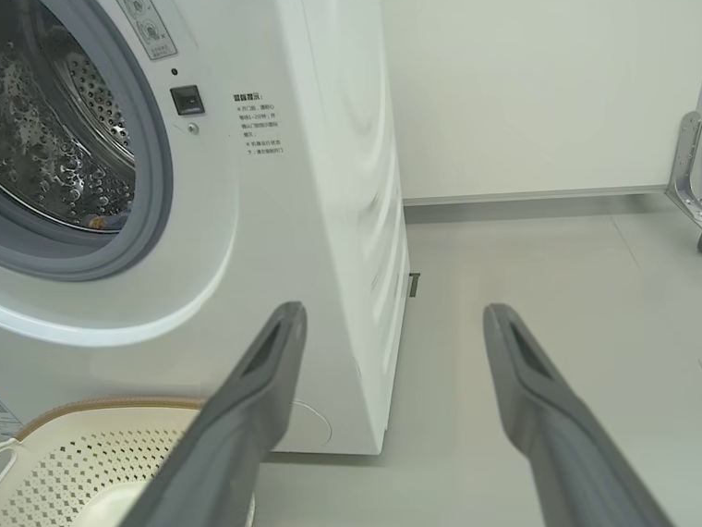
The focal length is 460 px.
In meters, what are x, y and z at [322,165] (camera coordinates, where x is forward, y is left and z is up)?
(0.355, 0.022, 0.075)

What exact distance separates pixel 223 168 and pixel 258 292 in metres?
0.115

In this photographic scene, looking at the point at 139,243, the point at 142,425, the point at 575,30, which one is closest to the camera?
the point at 139,243

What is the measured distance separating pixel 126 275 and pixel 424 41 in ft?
2.096

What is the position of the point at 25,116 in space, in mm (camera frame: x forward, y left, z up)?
(651, 455, 205)

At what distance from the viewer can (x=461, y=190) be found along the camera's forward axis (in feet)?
3.136

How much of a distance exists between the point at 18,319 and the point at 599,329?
77.8cm

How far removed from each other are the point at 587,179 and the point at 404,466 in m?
0.701

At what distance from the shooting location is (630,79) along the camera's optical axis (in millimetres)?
806

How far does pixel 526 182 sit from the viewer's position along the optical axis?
3.054ft

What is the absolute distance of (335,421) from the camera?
0.509 metres

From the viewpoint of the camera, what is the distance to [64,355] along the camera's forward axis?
0.512 metres

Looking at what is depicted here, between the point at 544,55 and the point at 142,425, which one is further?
the point at 544,55

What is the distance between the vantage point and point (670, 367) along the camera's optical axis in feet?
2.002

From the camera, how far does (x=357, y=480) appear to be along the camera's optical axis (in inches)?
21.57

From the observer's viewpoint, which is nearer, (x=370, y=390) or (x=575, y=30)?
(x=370, y=390)

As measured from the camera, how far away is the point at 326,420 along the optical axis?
50.8 centimetres

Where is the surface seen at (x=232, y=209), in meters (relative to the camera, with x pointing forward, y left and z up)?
(0.375, 0.096, 0.044)

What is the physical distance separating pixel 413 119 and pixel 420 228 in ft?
0.832

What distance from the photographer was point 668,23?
0.749 m

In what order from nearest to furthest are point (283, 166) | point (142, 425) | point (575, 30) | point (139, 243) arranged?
1. point (283, 166)
2. point (139, 243)
3. point (142, 425)
4. point (575, 30)

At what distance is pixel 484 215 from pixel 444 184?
0.152m
